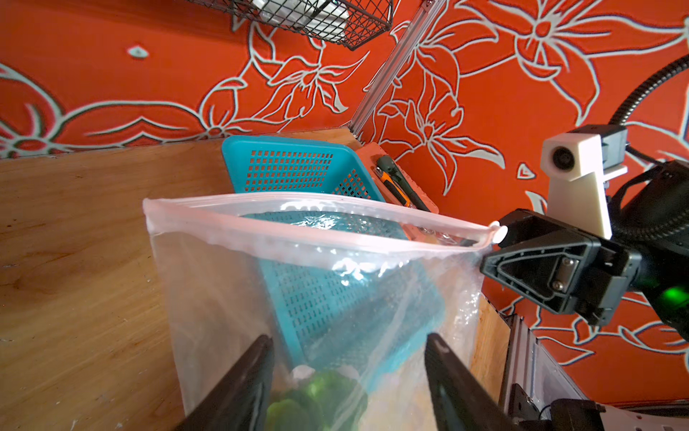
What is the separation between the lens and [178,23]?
313 millimetres

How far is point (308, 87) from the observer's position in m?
0.559

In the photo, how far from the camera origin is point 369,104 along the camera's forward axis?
76.7cm

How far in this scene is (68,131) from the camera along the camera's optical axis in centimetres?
32.0

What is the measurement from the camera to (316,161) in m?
0.475

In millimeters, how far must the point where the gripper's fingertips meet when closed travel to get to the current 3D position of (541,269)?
193

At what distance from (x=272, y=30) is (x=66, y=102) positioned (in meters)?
0.290

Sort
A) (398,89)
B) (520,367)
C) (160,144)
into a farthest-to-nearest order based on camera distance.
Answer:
(398,89) > (520,367) > (160,144)

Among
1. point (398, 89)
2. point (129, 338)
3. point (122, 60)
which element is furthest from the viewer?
point (398, 89)

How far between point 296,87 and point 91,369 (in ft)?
1.694

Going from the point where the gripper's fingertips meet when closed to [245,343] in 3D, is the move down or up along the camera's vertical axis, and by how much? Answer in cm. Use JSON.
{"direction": "down", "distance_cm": 3.9}

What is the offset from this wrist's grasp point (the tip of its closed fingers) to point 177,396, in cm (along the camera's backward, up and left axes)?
(-15.7, -13.4, 17.9)

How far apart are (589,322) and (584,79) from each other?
51.7 centimetres

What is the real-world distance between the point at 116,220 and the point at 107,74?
6.80 inches

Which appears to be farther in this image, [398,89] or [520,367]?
[398,89]

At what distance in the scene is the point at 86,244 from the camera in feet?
0.919

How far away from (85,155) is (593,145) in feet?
1.863

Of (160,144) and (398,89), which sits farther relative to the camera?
(398,89)

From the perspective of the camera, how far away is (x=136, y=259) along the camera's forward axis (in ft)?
0.975

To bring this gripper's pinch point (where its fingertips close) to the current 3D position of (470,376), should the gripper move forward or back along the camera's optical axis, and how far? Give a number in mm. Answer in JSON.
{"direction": "back", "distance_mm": 23}

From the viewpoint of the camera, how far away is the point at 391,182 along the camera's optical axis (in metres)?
0.591

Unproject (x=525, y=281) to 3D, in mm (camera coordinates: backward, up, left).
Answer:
(-206, -58, -151)

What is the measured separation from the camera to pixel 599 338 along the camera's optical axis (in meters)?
0.593

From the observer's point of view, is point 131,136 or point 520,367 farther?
point 520,367

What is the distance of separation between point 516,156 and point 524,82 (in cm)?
15.5

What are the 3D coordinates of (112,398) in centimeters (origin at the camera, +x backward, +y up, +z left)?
(-22.9, -16.8, 22.4)

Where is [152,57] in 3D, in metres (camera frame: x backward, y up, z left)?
(-0.322, 0.189, 0.263)
